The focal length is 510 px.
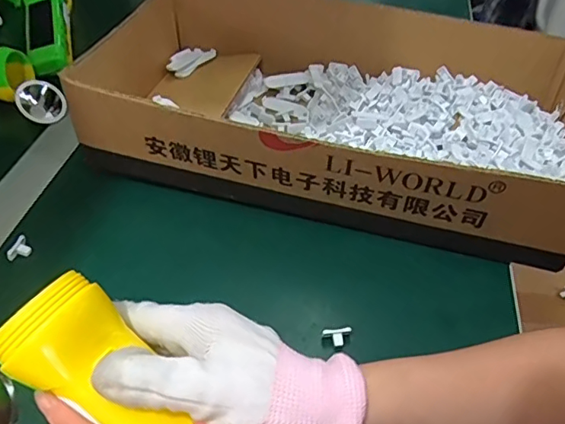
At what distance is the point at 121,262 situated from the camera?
0.41 metres

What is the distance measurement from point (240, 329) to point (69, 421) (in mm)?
83

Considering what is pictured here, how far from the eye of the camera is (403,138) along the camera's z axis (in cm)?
48.9

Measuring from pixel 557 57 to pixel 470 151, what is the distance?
0.14 meters

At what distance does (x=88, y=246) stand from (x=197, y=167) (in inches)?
4.18

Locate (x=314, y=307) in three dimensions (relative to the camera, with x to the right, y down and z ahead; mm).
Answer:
(24, 71, 374)

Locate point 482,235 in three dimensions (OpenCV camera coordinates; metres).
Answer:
(0.153, 0.018, 0.384)

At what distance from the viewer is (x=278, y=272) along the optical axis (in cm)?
40.2

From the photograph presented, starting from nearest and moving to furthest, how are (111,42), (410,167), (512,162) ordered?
(410,167) → (512,162) → (111,42)

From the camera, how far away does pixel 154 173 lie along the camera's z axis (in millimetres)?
450

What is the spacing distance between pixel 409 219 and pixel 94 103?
0.26 meters

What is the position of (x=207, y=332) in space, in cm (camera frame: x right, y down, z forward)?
(-3.5, 5.6, 23.4)

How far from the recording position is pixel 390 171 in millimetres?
363

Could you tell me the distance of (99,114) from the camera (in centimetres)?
41.8

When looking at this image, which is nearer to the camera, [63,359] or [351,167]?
[63,359]

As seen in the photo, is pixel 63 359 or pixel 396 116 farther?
pixel 396 116

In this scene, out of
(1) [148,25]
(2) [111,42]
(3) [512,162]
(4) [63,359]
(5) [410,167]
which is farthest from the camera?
(1) [148,25]

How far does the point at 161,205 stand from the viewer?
440mm

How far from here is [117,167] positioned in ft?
1.49

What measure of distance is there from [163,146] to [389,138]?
211 millimetres

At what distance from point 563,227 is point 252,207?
24.0cm

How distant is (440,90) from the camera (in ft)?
1.69

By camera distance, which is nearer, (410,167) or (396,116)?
(410,167)
